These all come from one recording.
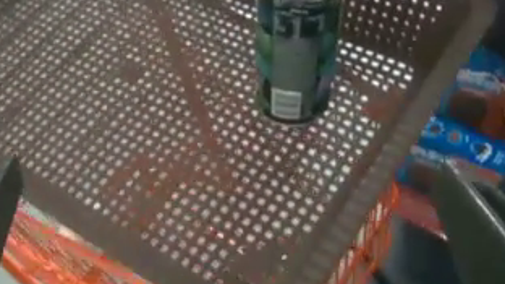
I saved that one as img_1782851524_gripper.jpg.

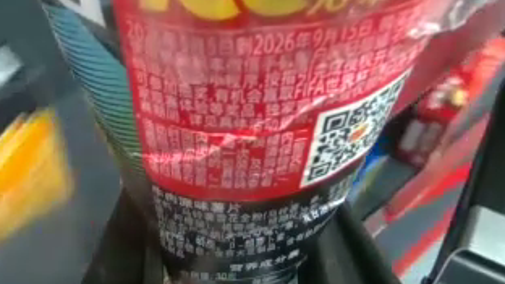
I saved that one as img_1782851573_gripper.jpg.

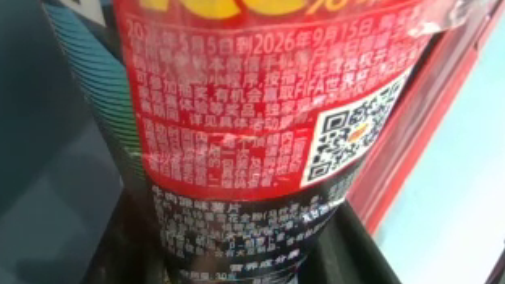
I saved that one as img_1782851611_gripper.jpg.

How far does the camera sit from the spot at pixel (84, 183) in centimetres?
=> 27.1 centimetres
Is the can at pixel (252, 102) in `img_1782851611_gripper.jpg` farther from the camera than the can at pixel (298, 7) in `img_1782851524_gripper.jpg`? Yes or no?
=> no
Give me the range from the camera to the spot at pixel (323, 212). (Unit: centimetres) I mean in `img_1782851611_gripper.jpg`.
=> 7.9 centimetres
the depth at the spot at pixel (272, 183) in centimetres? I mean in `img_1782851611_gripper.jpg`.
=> 6.8 centimetres
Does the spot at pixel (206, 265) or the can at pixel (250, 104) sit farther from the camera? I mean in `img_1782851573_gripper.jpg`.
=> the spot at pixel (206, 265)
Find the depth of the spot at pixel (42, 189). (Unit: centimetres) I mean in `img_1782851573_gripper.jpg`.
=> 30.3 centimetres
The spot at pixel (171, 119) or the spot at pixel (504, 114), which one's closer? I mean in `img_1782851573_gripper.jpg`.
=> the spot at pixel (171, 119)
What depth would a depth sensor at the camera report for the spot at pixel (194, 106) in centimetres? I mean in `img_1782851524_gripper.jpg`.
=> 52.4 centimetres
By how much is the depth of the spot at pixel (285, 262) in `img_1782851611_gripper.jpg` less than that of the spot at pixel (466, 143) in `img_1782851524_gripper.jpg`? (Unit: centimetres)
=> 64.5 centimetres
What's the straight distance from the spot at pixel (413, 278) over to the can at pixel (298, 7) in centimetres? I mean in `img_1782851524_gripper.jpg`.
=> 94.4 centimetres
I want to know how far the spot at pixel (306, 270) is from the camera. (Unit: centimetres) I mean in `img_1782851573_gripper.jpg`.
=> 10.0 centimetres
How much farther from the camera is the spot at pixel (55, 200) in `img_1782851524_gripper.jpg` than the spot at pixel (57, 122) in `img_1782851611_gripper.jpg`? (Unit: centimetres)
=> 9.2 centimetres
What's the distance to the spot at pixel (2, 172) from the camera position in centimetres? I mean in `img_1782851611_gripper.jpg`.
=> 27.0 centimetres
